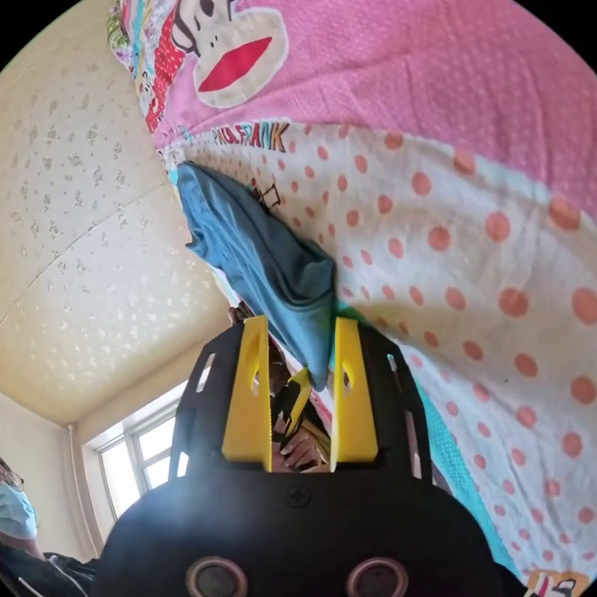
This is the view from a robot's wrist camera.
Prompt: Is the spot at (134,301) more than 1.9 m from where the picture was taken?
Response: Nope.

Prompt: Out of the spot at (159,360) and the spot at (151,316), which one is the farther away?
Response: The spot at (159,360).

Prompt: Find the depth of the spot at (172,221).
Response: About 1.26 m.

